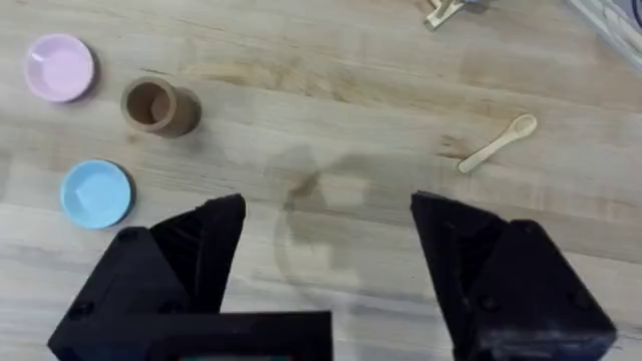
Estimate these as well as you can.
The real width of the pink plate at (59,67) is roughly 8.3 cm.
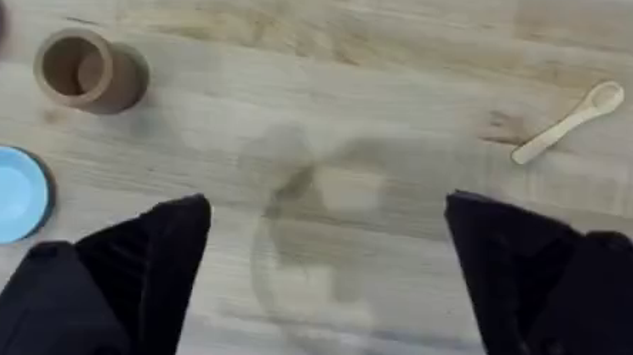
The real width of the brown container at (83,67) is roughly 5.5 cm.
